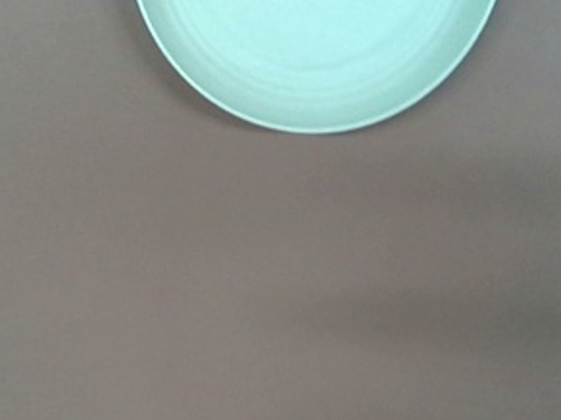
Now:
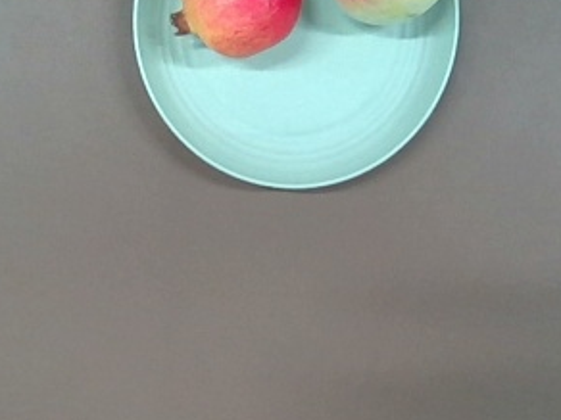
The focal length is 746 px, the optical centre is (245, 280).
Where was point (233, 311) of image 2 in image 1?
[238, 264]
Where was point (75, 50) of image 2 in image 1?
out of view
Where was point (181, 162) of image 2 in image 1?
[182, 98]
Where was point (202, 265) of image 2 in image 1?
[205, 214]
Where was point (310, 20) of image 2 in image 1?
out of view
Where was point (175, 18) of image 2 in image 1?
out of view
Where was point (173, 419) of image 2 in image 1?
[173, 376]
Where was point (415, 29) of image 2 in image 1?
out of view
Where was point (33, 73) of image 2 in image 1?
out of view
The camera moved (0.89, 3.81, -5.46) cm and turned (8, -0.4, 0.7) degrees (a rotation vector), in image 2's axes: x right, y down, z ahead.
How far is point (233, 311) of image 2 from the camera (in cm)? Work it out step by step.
In image 1: (238, 264)
Lens distortion: small
Corrected for the turn = (238, 264) rotated by (-8, 0.4, -0.7) degrees = (244, 369)
Shift in y = 369 - 311 = 58 px
Pixels from centre = 369 - 280 = 89 px
Depth = (focal length * move down - pixels from centre * move ahead) / shift = (746 * 3.81 - 89 * (-5.46)) / 58 = (2842.26 - (-485.94)) / 58 = 3328.2 / 58 = 57.4 cm
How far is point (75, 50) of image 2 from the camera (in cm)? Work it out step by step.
In image 1: out of view, so can't triangulate
Depth by eye ≈ 54.1 cm
